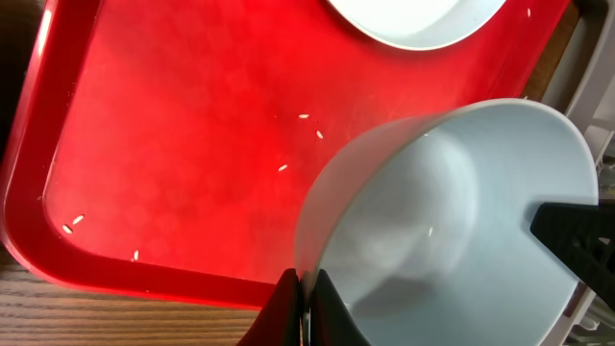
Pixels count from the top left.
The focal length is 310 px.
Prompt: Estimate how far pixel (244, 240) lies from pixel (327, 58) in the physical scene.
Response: 13.4 centimeters

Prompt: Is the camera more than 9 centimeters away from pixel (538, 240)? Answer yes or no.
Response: yes

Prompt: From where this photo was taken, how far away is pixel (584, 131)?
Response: 24.5 centimeters

